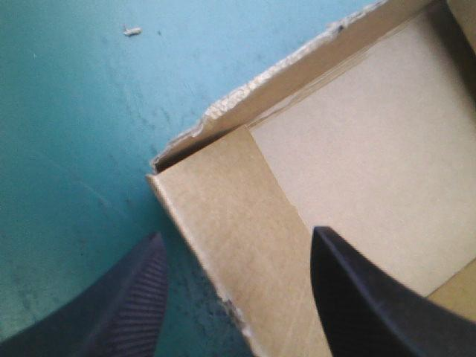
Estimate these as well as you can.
**L/R offset to the box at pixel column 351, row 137 from the tips?**
8.4 centimeters to the right or so.

**Where along the depth axis is the box, counting from the camera?**
The box sits about 26.6 centimeters away.

